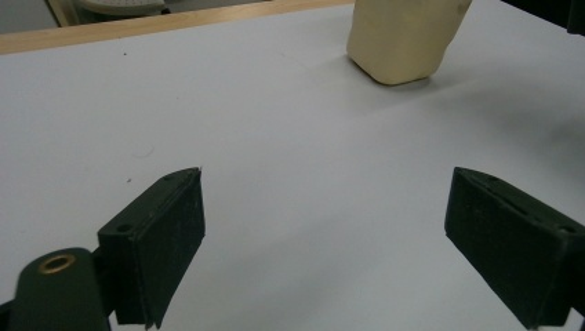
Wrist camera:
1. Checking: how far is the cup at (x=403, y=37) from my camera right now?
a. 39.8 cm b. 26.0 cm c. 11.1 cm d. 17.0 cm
b
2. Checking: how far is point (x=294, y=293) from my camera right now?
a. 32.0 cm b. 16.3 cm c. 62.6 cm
b
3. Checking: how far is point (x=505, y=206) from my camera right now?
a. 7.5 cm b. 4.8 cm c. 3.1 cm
a
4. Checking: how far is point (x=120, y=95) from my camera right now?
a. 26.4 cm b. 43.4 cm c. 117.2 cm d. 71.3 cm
a
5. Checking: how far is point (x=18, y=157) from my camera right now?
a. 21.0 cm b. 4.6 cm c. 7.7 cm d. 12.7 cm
a
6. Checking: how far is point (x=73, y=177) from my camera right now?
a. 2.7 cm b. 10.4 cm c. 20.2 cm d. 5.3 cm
c
